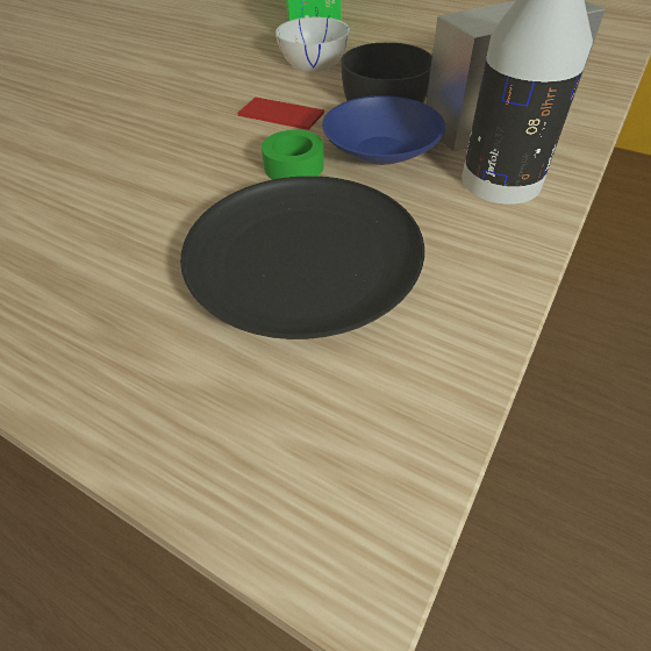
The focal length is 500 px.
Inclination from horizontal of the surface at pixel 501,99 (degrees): 90 degrees
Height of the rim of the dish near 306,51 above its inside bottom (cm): 2.4 cm
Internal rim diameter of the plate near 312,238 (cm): 15.3 cm
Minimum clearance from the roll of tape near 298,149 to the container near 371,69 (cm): 7.6 cm
